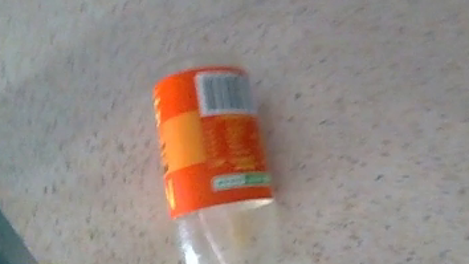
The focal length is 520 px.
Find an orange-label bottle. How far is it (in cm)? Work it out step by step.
Location: (212, 149)
Opposite edges: (193, 69), (221, 203)
Size in pixels = √((221 - 193)² + (203 - 69)²) = 137 px
Actual size ≈ 7.3 cm
Distance = focal length × actual size / size in pixels = 520 × 7.3 / 137 = 27.7 cm
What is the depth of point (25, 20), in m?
0.40
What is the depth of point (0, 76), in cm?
38.5
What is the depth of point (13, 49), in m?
0.39
